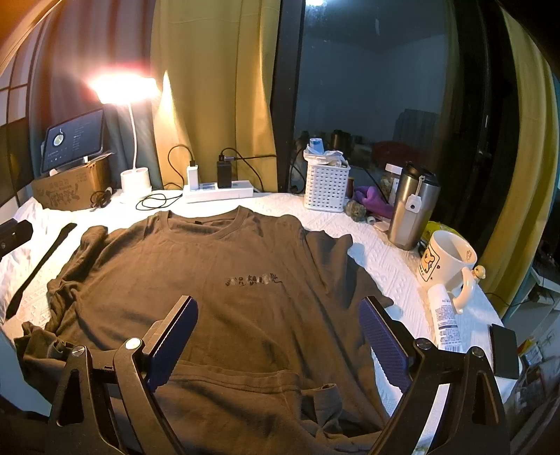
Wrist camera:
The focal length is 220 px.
Comparing the dark brown T-shirt near x=273, y=372 and the white basket near x=325, y=187, the more distant object is the white basket.
The estimated width of the white basket near x=325, y=187 is 9.5 cm.
The power strip near x=242, y=188 lies at roughly 55.2 cm from the camera.
The range from the camera to the white quilted cover near x=391, y=266 is 35.1 cm.
